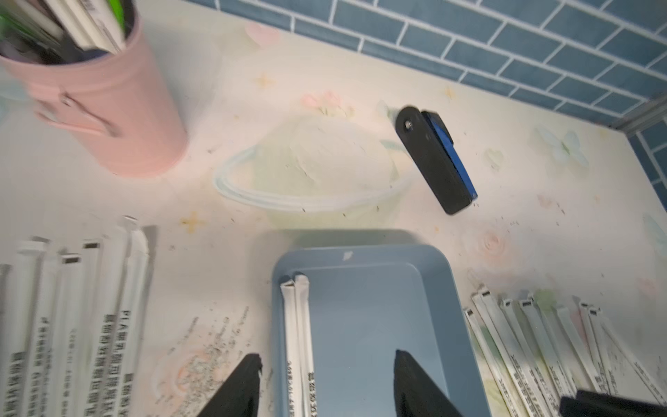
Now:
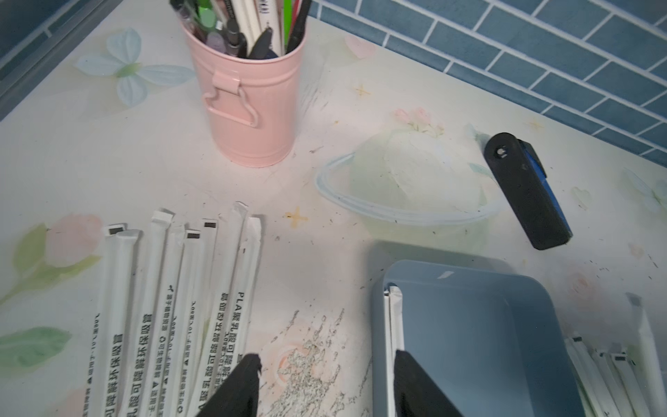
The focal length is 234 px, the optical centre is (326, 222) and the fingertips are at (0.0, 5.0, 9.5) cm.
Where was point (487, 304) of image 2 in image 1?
[395, 276]
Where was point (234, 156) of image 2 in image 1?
[116, 168]
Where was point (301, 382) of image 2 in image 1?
[202, 388]
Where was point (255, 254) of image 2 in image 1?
[142, 269]
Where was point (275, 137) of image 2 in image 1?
[149, 143]
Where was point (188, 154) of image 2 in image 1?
[62, 173]
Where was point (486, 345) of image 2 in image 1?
[396, 315]
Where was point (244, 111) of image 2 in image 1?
[89, 121]
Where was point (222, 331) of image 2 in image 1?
[107, 354]
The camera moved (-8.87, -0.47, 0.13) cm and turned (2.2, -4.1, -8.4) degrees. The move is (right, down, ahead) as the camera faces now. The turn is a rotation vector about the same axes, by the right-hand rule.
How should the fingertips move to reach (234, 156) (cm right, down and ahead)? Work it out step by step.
Same point in image 1: (116, 168)
Lens distortion: small
Without the rotation = (116, 168) rotated by (-2.2, 4.1, 8.4) degrees = (155, 153)
Shift in x = 155 − 234 = -79 px
Pixels from centre = 155 − 326 = -171 px
Depth = (focal length × move right − pixels from centre × move ahead) ÷ shift = (234 × (-8.87) − (-171) × 0.13) ÷ (-79) = (-2075.58 − (-22.23)) ÷ (-79) = -2053.35 ÷ (-79) = 26.0 cm
Right of the camera ≈ -10.2 cm
Down from the camera ≈ -6.9 cm
Offset = (right, down, depth) − fingertips = (-10.2, -6.9, 26.0) − (0.0, 5.0, 9.5) = (-10.2, -11.9, 16.5) cm
Between the fingers? no
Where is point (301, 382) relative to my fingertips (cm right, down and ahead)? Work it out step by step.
Same point in image 1: (202, 388)
Lens distortion: small
Without the rotation = (202, 388) rotated by (-2.2, 4.1, 8.4) degrees = (197, 376)
Shift in x = 197 − 301 = -104 px
Pixels from centre = 197 − 326 = -129 px
Depth = (focal length × move right − pixels from centre × move ahead) ÷ shift = (234 × (-8.87) − (-129) × 0.13) ÷ (-104) = (-2075.58 − (-16.77)) ÷ (-104) = -2058.81 ÷ (-104) = 19.8 cm
Right of the camera ≈ -2.1 cm
Down from the camera ≈ 12.6 cm
Offset = (right, down, depth) − fingertips = (-2.1, 12.6, 19.8) − (0.0, 5.0, 9.5) = (-2.1, 7.6, 10.3) cm
Between the fingers? no
